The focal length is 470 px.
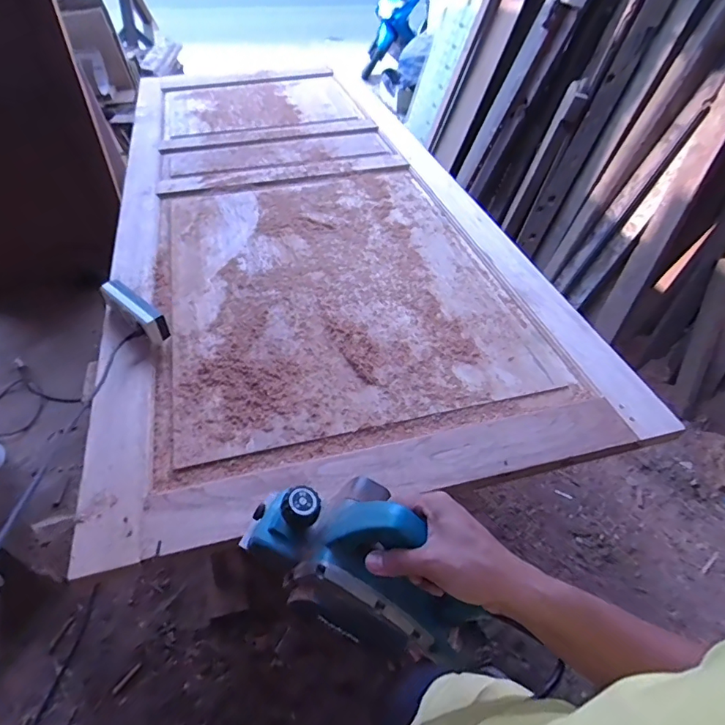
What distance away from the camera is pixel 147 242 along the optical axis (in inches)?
44.86

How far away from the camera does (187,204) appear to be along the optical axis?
1291mm

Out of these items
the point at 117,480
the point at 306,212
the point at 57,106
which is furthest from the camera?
the point at 57,106

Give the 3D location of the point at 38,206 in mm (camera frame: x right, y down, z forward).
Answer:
(-1539, -739, 2065)

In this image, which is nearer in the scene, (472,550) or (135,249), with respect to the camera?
(472,550)

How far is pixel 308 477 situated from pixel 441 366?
0.345 metres

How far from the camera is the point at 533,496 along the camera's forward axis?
65.60 inches

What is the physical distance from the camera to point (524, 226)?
215.5 centimetres

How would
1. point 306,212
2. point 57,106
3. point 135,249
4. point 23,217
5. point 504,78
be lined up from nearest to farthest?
point 135,249 → point 306,212 → point 57,106 → point 23,217 → point 504,78

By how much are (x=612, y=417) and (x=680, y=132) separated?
1428mm

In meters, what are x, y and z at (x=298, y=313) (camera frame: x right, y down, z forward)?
(-0.141, -0.109, 1.000)

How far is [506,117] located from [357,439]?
191.2 cm

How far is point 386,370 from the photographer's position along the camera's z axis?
901 millimetres

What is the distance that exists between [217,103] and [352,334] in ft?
4.763

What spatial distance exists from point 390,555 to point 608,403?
0.597m

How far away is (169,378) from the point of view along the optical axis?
864mm

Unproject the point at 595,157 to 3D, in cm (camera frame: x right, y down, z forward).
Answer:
(90.4, -80.7, 183.9)

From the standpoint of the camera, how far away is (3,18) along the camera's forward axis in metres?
1.616

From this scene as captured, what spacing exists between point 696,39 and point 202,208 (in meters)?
1.755

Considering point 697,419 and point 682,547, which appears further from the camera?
point 697,419

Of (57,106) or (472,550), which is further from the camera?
(57,106)

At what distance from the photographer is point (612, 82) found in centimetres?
178.6

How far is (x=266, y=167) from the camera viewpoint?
1.453m
